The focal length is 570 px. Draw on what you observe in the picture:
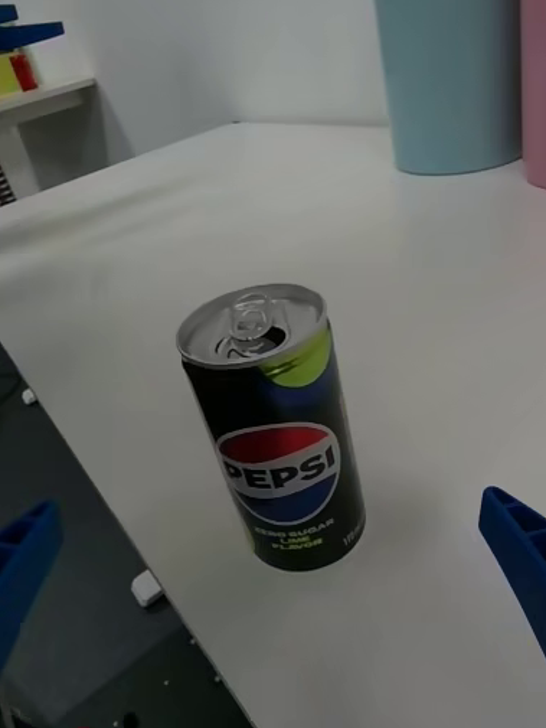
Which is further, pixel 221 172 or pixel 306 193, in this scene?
pixel 221 172

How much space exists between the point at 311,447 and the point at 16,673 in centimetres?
108.3

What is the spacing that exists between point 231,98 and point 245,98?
0.162 ft

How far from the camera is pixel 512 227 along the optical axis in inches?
17.64

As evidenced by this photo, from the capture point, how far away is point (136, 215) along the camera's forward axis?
711 millimetres

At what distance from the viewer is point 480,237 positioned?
0.445 metres

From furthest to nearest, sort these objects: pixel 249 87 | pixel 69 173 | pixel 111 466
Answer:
pixel 69 173, pixel 249 87, pixel 111 466

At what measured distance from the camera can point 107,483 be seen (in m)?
0.295

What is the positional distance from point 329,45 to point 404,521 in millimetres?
816

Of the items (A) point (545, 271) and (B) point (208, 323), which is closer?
(B) point (208, 323)

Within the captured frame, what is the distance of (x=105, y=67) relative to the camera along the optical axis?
4.959ft

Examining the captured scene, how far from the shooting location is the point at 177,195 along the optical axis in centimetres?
75.0

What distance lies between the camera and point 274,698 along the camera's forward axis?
187 millimetres

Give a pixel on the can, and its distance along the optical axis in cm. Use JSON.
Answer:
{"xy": [275, 433], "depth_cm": 18.5}

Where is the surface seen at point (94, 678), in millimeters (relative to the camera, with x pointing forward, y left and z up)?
(955, 301, -530)

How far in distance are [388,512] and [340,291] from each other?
0.211m

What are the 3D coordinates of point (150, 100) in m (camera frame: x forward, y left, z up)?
(1.391, 0.306, 0.660)

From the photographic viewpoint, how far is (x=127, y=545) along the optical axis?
1.197 metres
